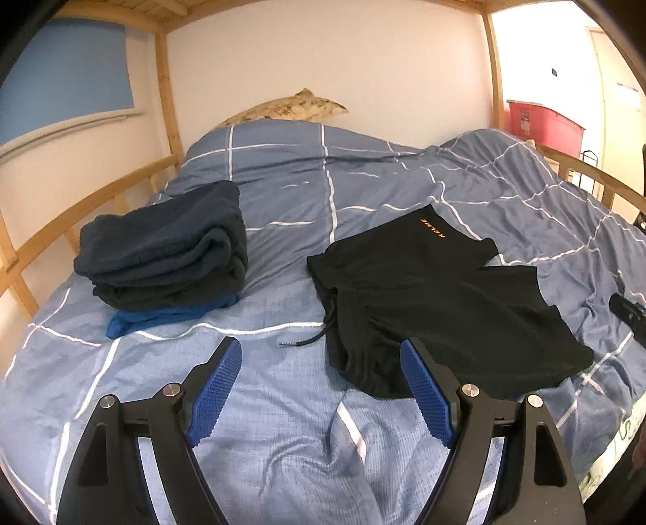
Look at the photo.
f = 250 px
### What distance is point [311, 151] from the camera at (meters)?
Around 0.815 meters.

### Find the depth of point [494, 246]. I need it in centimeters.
Around 38.0 centimeters.

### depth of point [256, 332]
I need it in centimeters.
Around 30.0 centimeters.

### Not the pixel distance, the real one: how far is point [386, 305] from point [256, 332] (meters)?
Around 0.165 meters.

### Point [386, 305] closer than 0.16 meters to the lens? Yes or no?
No.

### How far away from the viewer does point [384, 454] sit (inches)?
Around 6.1 inches.

